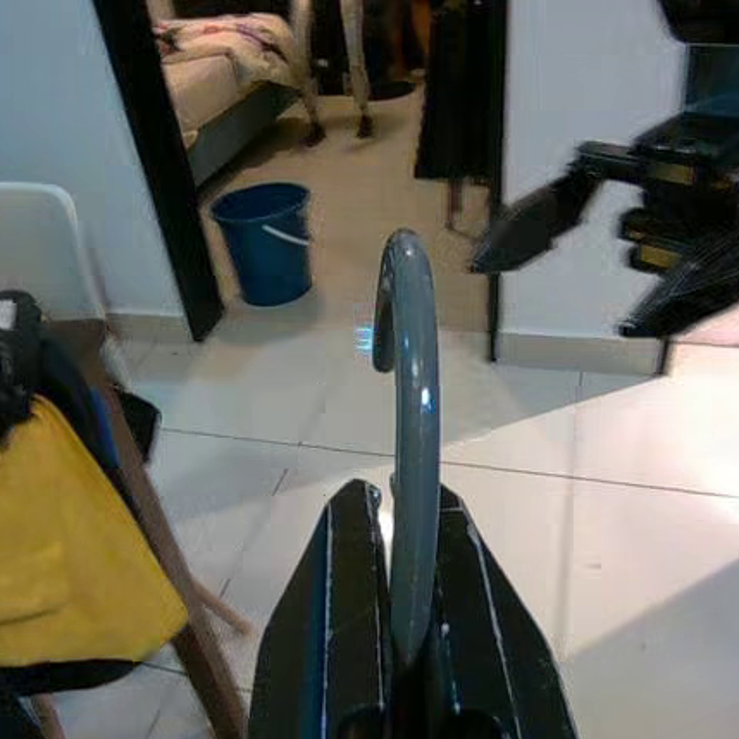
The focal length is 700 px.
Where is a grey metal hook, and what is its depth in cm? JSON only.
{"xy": [403, 348], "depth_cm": 7.4}
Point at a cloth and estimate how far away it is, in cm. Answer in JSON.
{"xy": [18, 534], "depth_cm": 42.9}
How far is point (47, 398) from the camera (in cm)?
47.4
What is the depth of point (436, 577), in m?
0.077
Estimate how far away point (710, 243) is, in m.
0.228
